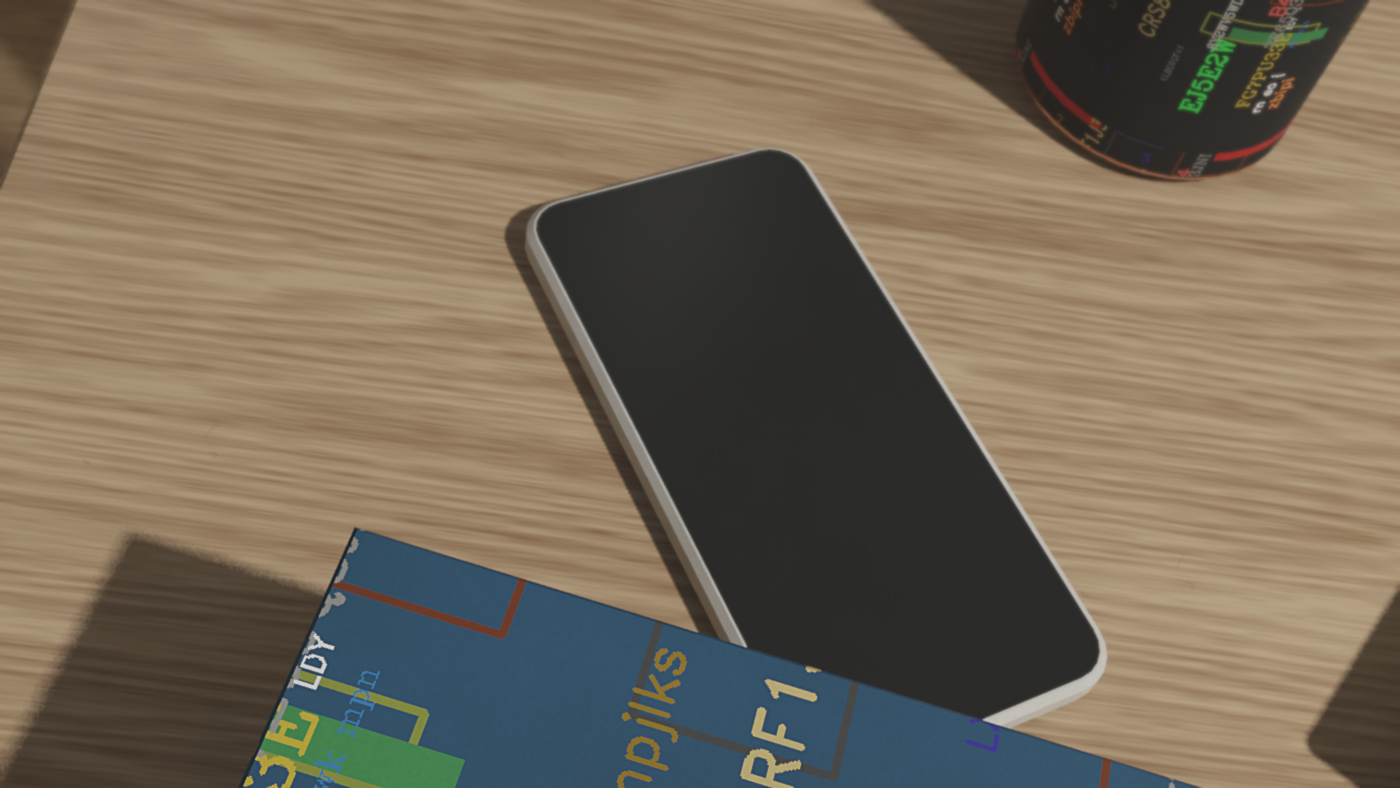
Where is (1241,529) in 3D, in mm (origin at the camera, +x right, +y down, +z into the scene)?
(118, 30, 362)

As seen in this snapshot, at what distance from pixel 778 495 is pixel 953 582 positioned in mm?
39

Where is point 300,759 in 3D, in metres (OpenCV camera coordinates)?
(-0.058, 0.053, 0.241)

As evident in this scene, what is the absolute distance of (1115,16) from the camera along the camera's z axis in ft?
1.26

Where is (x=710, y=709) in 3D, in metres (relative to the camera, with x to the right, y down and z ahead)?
(0.002, 0.048, 0.254)

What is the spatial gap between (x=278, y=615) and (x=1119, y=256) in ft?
0.70

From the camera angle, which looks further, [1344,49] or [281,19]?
[1344,49]

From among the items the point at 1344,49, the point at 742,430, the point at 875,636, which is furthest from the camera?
the point at 1344,49

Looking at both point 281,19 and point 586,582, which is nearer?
point 586,582

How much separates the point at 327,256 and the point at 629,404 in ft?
0.26

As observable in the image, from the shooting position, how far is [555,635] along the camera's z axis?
10.13 inches

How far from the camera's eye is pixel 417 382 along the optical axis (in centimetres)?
35.2

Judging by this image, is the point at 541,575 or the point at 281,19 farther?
the point at 281,19

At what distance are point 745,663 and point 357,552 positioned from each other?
6.3cm

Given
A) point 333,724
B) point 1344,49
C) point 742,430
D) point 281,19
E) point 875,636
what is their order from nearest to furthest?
point 333,724 → point 875,636 → point 742,430 → point 281,19 → point 1344,49

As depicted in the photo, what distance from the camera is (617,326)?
1.173 feet

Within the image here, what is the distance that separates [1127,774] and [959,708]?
2.47 inches

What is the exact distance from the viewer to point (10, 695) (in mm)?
301

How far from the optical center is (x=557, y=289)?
1.187ft

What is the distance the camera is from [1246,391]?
384mm

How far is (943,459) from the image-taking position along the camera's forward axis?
0.35 meters

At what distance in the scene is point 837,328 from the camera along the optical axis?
36.6cm

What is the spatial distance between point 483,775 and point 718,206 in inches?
6.81
